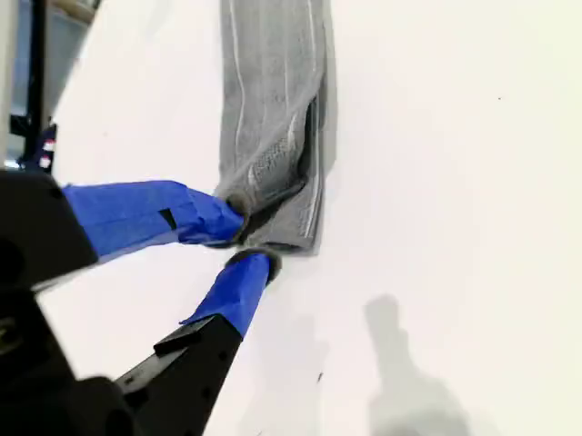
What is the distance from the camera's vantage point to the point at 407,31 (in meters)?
0.21

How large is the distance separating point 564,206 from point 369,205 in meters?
0.08

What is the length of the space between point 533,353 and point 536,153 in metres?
0.07

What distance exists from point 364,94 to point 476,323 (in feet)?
0.41

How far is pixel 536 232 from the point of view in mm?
152

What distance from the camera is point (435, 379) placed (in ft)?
0.54

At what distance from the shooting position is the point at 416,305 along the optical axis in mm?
177

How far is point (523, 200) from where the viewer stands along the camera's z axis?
157 millimetres

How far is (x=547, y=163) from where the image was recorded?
0.506 feet

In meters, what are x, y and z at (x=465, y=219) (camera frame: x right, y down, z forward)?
(0.071, 0.001, 0.170)

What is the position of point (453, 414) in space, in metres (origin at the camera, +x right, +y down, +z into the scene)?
(0.061, 0.076, 0.159)

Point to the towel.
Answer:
(274, 91)

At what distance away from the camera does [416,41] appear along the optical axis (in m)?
0.20

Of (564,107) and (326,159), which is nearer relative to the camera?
(564,107)

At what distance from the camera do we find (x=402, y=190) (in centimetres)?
19.2

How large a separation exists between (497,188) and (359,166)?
6.8 centimetres

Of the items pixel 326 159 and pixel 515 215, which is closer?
pixel 515 215

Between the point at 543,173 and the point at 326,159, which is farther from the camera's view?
the point at 326,159
